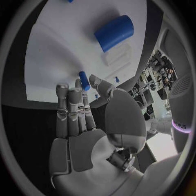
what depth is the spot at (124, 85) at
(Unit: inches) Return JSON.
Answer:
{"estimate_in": 15.2}
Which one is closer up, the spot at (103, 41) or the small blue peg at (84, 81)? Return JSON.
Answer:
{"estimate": "spot at (103, 41)"}
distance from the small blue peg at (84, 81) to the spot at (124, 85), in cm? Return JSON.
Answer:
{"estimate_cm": 36.4}
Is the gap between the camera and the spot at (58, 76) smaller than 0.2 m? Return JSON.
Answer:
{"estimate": true}
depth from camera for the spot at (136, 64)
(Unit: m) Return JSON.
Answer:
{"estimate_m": 0.188}
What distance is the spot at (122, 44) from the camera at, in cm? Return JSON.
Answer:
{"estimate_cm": 10.3}
